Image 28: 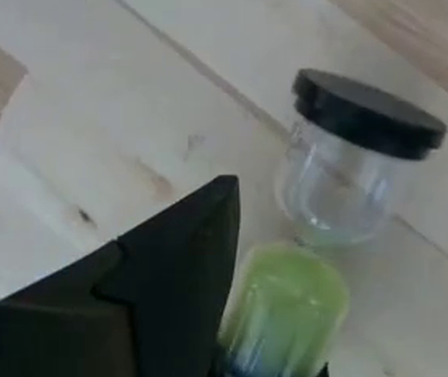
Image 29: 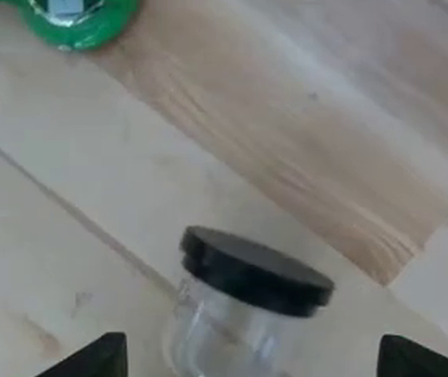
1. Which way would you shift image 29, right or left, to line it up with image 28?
right
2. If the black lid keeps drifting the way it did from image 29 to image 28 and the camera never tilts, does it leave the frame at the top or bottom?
top
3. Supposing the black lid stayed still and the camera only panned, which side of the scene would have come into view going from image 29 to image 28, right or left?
left
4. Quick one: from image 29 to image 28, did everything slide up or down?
up
